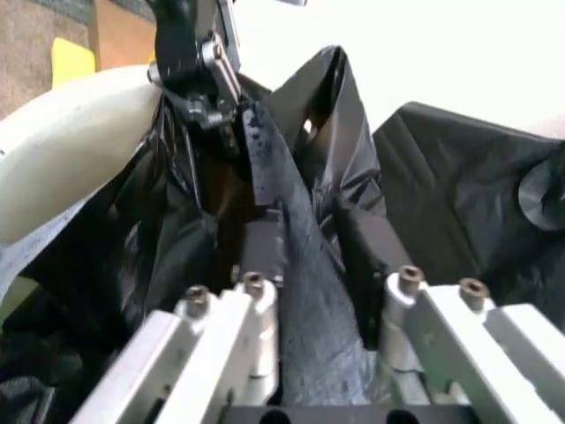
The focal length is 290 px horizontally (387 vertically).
depth of the spot at pixel column 443, row 140: 13.2 inches
farther item, the spot at pixel column 387, row 23 vs the spot at pixel column 478, row 246: The spot at pixel column 387, row 23
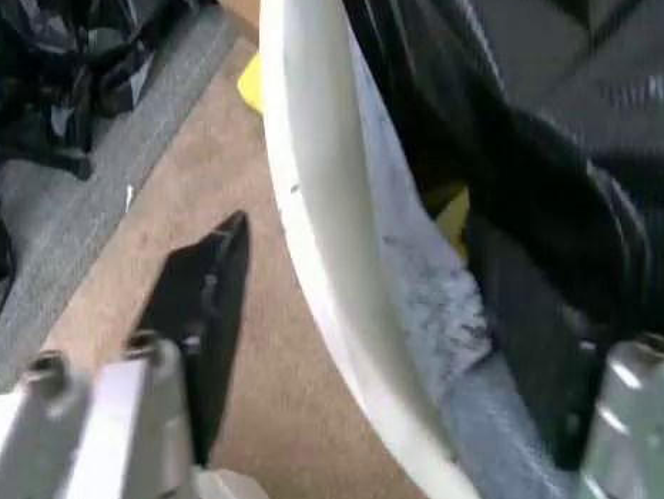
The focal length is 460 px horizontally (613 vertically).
depth of the spot at pixel column 336, row 298: 5.8 inches
farther item, the spot at pixel column 371, row 489 vs the spot at pixel column 127, row 81: The spot at pixel column 127, row 81
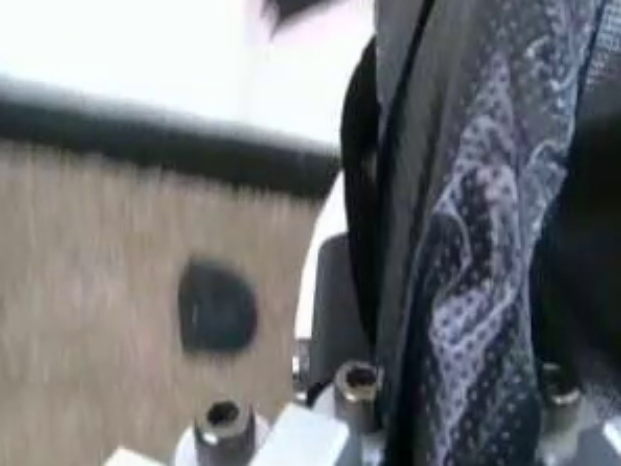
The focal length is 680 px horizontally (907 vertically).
depth of the spot at pixel column 249, row 304: 21.2 inches
farther item, the spot at pixel column 222, row 462 vs the spot at pixel column 222, row 76: The spot at pixel column 222, row 76
